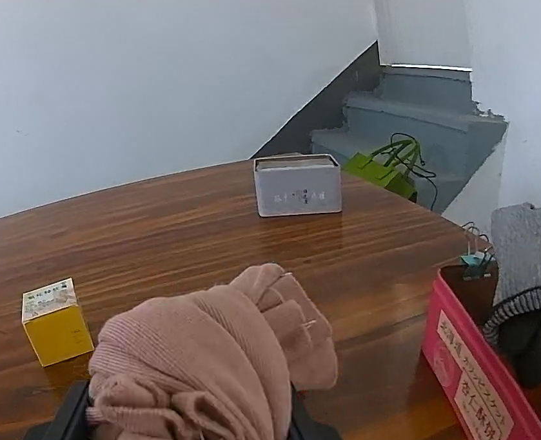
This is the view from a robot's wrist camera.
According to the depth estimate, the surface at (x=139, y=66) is 164.0 centimeters from the camera.
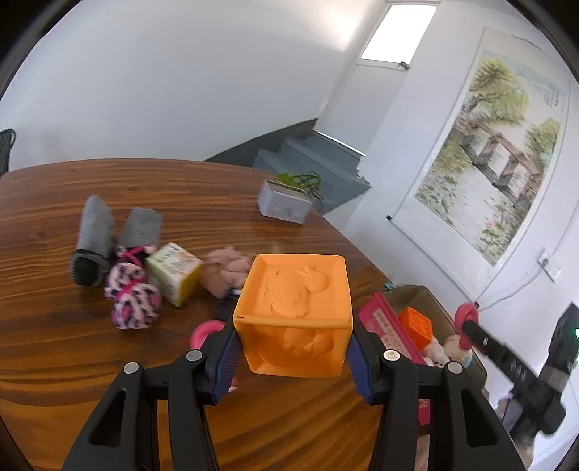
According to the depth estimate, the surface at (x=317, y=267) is 12.5 centimeters from the camera.
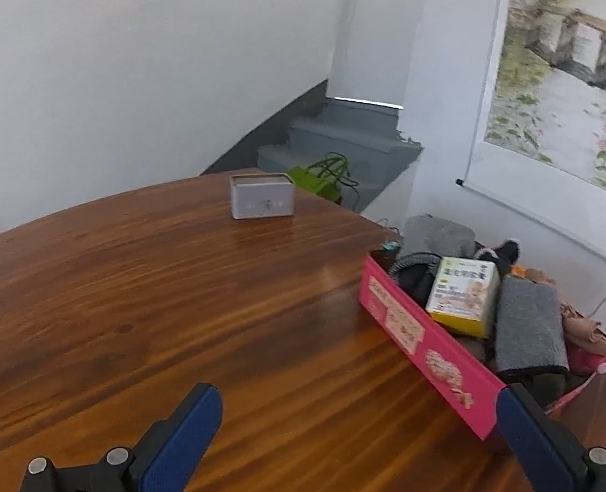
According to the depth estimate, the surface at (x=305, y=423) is 22.1 centimeters from the camera.
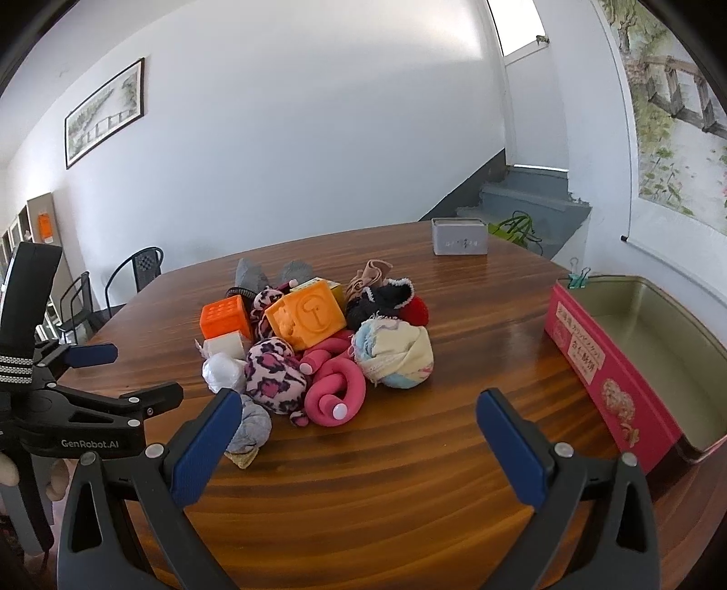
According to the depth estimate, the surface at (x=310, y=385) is 21.6 centimeters from the camera.
